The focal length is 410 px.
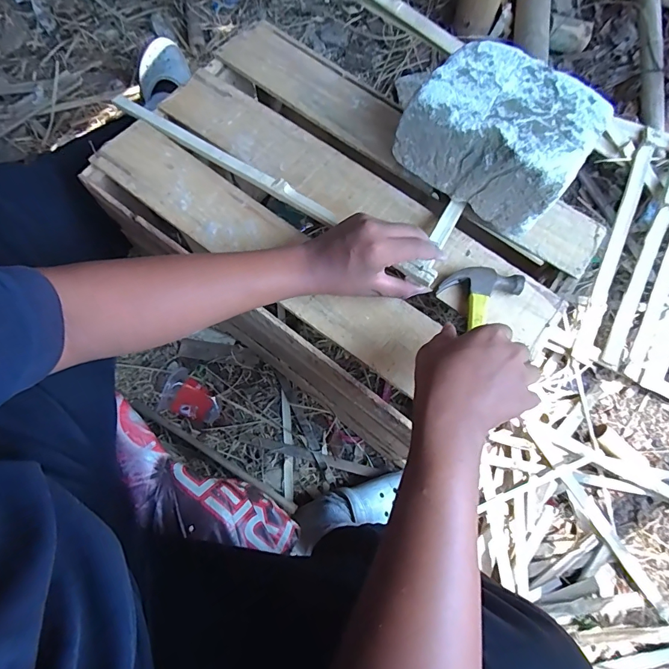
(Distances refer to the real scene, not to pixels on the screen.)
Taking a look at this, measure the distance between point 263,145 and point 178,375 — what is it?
16.95 inches

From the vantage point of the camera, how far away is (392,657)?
0.237 m

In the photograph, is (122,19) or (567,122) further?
(122,19)

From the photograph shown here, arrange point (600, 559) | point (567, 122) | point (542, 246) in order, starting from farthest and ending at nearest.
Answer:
point (600, 559) → point (542, 246) → point (567, 122)

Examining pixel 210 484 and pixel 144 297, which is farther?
pixel 210 484

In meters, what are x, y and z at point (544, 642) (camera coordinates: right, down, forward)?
(0.152, 0.222, 0.294)

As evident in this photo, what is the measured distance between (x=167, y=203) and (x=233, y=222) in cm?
8.6

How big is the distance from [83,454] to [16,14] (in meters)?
1.159

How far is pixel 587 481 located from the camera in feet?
2.429

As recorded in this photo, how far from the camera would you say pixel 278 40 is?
1.977 ft

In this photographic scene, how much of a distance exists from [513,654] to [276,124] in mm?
618

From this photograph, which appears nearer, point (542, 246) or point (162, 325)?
point (162, 325)

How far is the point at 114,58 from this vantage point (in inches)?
37.24

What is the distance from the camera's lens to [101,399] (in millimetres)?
503

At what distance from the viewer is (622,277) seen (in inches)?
32.96

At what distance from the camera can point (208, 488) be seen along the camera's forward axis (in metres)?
0.536

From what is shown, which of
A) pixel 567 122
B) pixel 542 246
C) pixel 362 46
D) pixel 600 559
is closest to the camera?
pixel 567 122

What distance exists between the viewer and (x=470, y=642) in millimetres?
248

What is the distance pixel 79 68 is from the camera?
3.041 ft

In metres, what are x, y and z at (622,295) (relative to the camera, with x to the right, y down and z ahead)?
(0.573, -0.077, 0.813)

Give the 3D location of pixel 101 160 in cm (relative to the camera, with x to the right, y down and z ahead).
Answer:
(-29.7, -22.2, 52.2)

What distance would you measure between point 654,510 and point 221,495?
787mm

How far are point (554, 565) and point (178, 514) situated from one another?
0.642 metres
